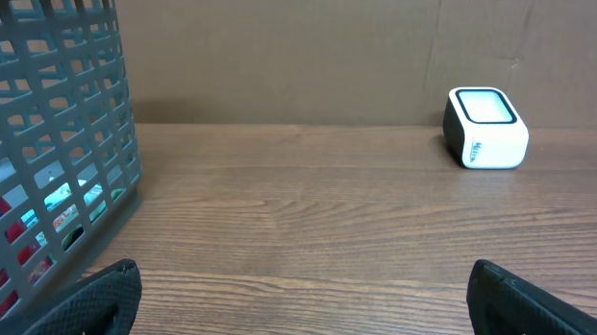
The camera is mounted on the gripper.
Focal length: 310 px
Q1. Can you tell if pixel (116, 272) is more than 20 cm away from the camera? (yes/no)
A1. No.

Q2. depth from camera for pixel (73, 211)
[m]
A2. Roughly 0.284 m.

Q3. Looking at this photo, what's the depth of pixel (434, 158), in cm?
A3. Roughly 49.6 cm.

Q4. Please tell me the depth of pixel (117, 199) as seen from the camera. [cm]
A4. Approximately 34.1 cm.

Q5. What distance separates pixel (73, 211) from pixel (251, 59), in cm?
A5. That's roughly 41.3 cm.

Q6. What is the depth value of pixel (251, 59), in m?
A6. Around 0.594 m.

